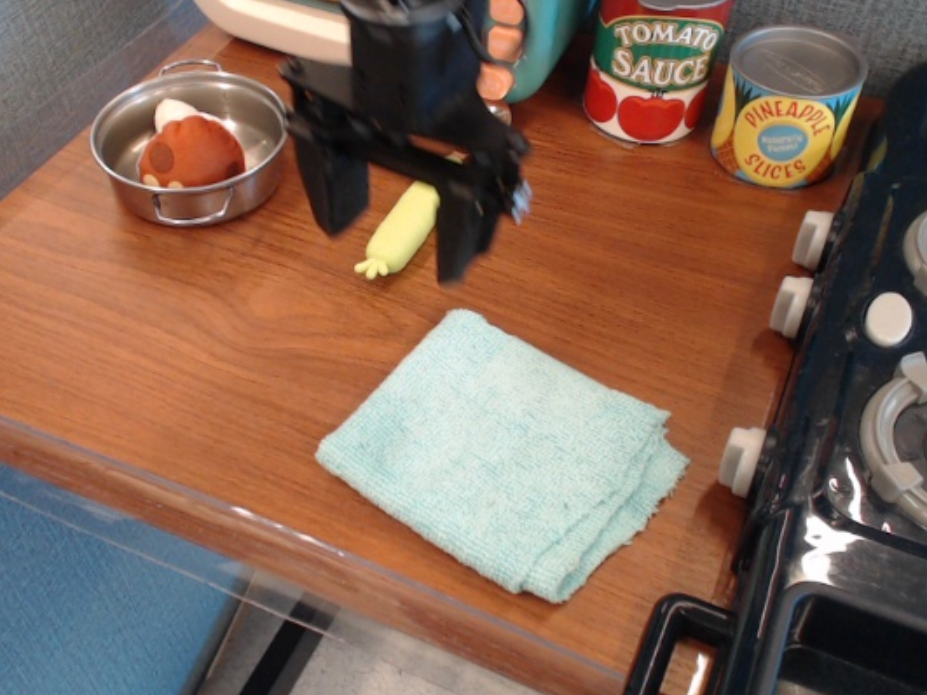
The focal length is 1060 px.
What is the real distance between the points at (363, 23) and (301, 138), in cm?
7.1
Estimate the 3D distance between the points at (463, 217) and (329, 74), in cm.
7.4
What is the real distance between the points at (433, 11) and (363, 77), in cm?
4.0
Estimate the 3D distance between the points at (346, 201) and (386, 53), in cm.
8.6
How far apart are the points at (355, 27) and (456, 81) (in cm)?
4.3
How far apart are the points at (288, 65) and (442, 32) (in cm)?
7.0
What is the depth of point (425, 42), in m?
0.342
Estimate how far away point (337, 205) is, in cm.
41.6
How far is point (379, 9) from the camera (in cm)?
33.0
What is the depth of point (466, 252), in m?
0.383
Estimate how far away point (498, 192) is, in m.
0.368
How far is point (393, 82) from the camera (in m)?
0.353
